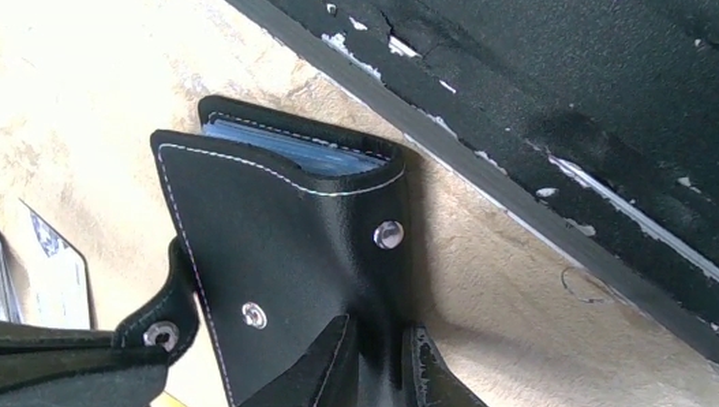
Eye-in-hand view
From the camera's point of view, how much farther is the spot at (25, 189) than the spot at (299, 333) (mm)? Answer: About 128 millimeters.
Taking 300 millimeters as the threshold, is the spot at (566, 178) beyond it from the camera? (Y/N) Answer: N.
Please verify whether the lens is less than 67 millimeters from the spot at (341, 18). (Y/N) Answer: N.
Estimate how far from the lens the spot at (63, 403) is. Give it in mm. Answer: About 151 millimeters.
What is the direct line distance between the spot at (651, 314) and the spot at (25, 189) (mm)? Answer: Roughly 277 millimeters in a straight line.
